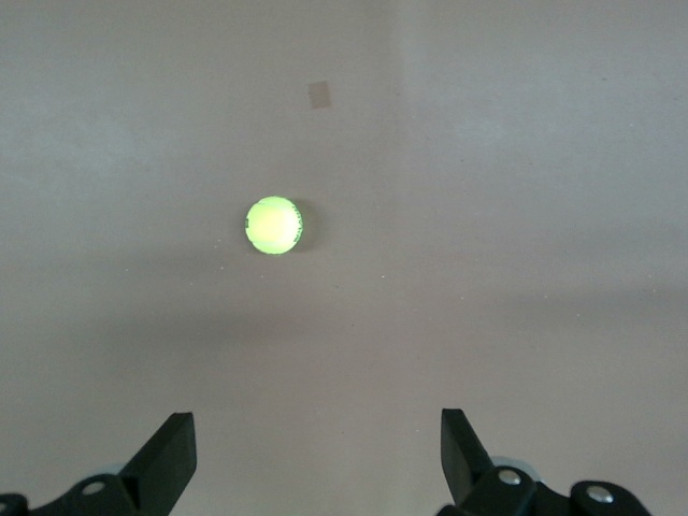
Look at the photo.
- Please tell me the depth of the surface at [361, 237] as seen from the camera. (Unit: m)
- 0.542 meters.
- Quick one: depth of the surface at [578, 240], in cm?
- 54.2 centimeters.
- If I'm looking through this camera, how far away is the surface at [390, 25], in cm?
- 49.4 centimeters.
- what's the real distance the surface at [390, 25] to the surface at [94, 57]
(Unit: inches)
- 14.2 inches.
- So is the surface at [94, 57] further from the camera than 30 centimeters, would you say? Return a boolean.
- True
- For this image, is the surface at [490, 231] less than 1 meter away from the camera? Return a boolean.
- True
